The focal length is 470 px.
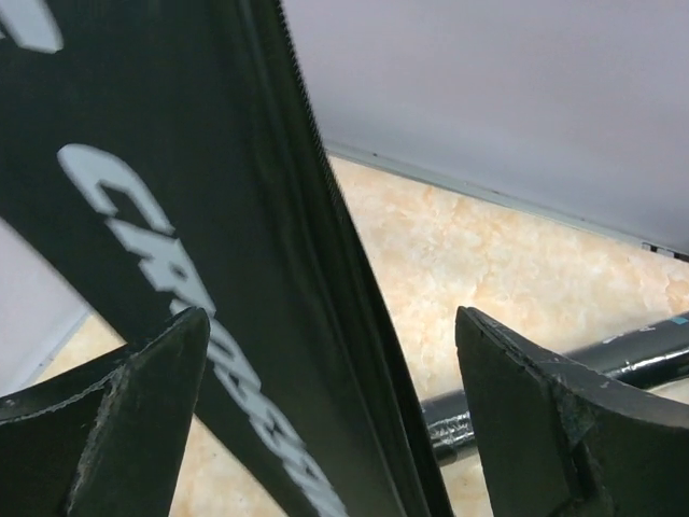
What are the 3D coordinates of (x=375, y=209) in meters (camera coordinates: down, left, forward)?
(-0.072, -0.045, 0.690)

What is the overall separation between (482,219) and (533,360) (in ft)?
1.980

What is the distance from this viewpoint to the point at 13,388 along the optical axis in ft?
1.770

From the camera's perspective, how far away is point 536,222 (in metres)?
0.673

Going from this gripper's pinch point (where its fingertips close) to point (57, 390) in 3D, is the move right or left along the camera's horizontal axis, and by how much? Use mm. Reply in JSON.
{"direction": "left", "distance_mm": 46}

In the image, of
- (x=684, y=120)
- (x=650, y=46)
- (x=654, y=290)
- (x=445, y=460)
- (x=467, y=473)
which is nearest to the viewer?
(x=445, y=460)

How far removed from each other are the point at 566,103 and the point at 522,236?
18.0cm

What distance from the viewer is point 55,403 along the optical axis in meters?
0.072

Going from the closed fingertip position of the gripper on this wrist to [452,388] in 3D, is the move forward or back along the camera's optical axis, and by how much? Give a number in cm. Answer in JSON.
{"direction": "forward", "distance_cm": 38.6}

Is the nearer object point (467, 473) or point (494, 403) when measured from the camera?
point (494, 403)

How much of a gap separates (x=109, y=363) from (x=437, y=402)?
419 millimetres

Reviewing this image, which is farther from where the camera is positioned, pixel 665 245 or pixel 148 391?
pixel 665 245

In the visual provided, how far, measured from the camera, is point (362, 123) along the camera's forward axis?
0.771 metres

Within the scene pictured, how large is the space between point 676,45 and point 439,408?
460 millimetres

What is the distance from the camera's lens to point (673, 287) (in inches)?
23.98

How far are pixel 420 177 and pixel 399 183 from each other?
37 mm

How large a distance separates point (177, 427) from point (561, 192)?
0.705m

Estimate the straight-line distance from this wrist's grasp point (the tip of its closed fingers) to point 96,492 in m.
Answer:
0.084

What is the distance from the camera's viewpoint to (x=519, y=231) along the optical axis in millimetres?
664

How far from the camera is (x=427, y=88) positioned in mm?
671

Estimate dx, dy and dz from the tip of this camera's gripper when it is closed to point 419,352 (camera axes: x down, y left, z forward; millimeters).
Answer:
(93, -94, 410)

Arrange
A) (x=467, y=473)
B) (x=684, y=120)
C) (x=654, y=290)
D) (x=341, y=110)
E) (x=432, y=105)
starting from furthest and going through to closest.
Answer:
(x=341, y=110)
(x=432, y=105)
(x=654, y=290)
(x=684, y=120)
(x=467, y=473)

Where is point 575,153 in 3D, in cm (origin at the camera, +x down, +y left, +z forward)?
(-14.5, -31.9, 65.0)

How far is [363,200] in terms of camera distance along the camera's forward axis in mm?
700

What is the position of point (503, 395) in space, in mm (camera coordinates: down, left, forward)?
(31, -36, 107)

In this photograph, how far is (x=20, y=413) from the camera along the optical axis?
0.213ft

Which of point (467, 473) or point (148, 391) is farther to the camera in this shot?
point (467, 473)
